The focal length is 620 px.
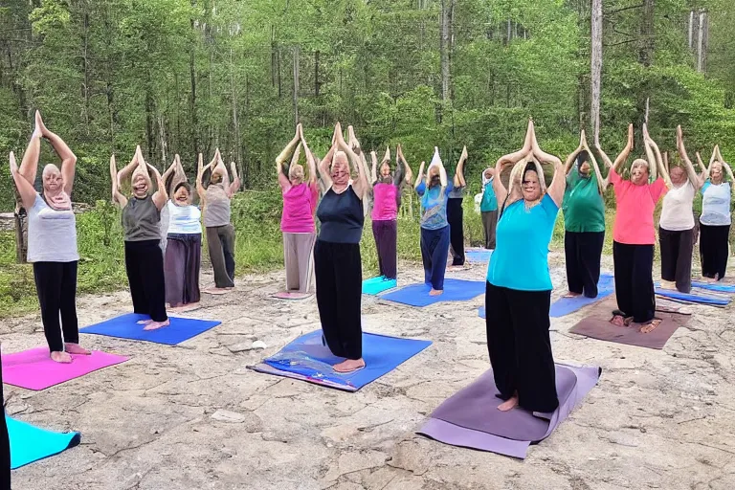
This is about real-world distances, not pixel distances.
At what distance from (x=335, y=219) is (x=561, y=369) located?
2.13m

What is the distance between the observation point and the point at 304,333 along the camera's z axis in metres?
6.43

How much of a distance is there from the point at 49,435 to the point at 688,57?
23787mm

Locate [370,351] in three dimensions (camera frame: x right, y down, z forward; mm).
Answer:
(31, 981, 5699)

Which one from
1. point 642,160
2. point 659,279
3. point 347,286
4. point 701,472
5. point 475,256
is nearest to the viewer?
point 701,472

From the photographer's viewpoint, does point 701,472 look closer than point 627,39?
Yes

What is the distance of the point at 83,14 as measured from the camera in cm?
1602

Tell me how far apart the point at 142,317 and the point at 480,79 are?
1894 cm

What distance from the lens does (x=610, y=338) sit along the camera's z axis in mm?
6016

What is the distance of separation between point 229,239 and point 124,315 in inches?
74.0

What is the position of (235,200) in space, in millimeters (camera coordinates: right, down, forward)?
(-3160, -1068, 14883)

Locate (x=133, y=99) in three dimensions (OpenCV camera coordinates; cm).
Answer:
(-664, -414, 1759)

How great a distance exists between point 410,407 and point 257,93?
1895 cm

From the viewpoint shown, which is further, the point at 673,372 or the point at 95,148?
the point at 95,148

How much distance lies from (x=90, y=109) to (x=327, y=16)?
354 inches

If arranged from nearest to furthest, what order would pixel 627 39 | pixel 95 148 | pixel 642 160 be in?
pixel 642 160 → pixel 95 148 → pixel 627 39

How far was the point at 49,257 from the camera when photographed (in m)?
5.07

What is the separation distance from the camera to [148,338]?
6.20m

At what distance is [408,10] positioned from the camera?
72.7 feet

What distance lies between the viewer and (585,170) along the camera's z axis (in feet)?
23.6

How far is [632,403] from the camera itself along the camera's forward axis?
4402mm

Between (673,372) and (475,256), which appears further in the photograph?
(475,256)

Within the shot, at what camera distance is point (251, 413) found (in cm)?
430
